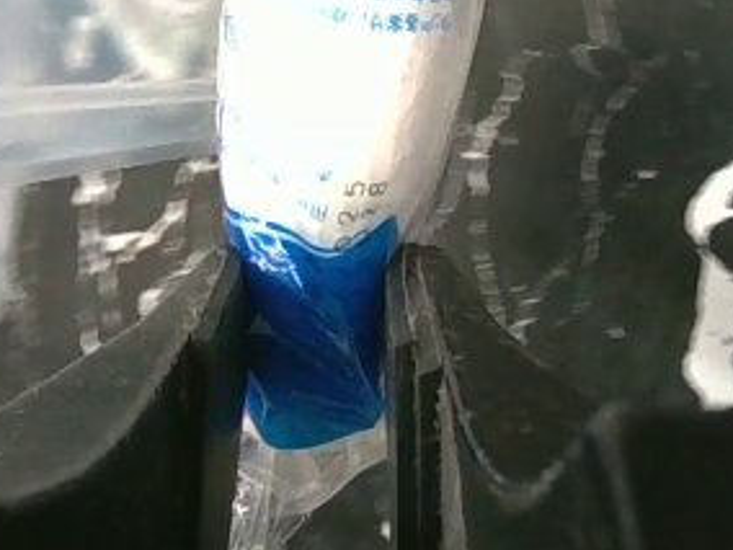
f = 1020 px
Where along the depth axis is the surface at (437, 336), counting from the camera? In cm, please.
10.4 centimetres
The surface at (465, 448) — depth? In cm, please.
7.6 centimetres
If I'm looking through this camera, how far away is the surface at (711, 264)? In cm, please.
19.4 centimetres
Length of the straight line joining the surface at (150, 233) and the surface at (60, 236)? In cm, please.
5.0 centimetres
What is the true 3D distance from the surface at (305, 60) to the surface at (465, 448)? In cm, please.
6.2 centimetres
Which is nearer in depth, the surface at (305, 60) or the surface at (718, 45)?
The surface at (305, 60)
Please determine how far apart the surface at (437, 336) and the surface at (711, 264) are. In cm, please.
10.7 centimetres
